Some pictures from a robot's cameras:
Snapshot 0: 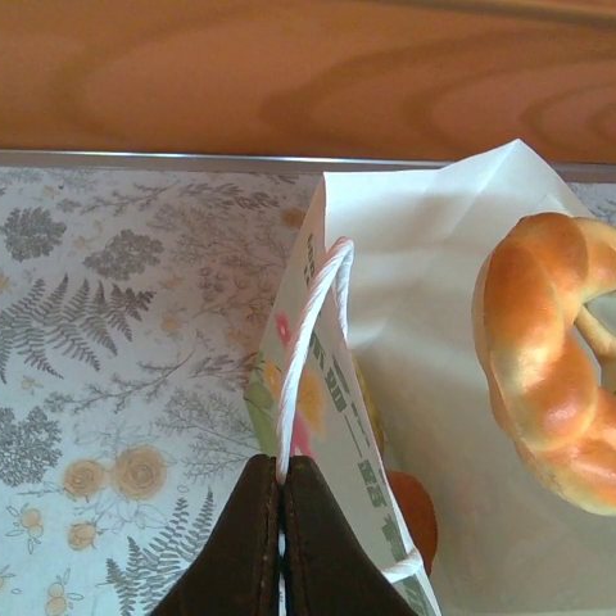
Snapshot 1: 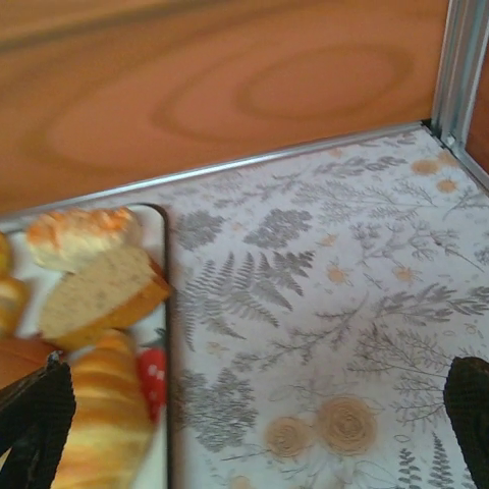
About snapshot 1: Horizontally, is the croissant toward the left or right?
left
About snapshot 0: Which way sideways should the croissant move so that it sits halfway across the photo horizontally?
left
